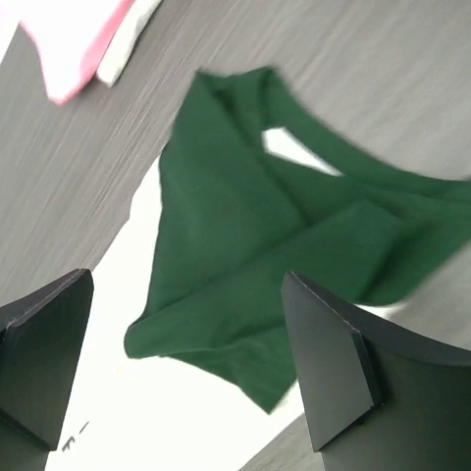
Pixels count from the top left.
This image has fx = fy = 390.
Input: Tell me the along-axis distance from the gripper's tips to the white cloth seen at x=119, y=51.
(A) 12 inches (B) 23 inches
Output: A
Input: I need to line up with the white cloth seen at x=119, y=51. How far sideways?
(A) 3 inches to the right (B) 3 inches to the left
Output: B
